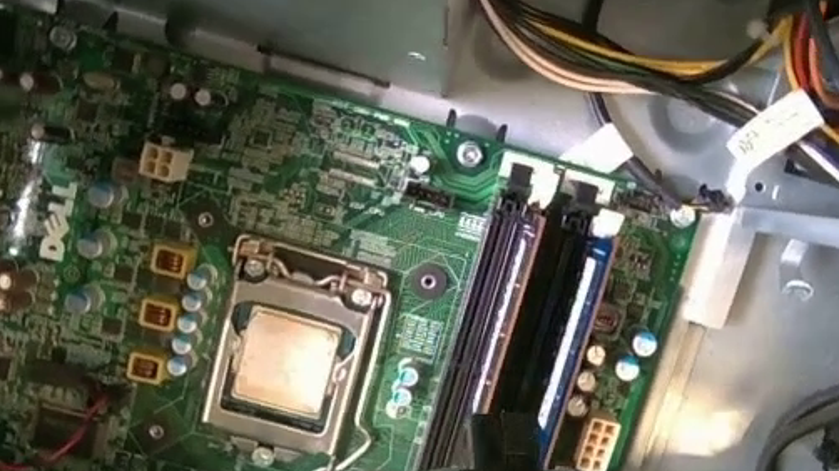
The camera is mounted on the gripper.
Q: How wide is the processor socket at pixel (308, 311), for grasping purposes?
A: 5.0 centimeters.
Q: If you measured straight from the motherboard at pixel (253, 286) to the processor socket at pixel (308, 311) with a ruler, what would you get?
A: 1.9 centimeters.
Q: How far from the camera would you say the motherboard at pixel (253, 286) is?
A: 21.3 centimeters.
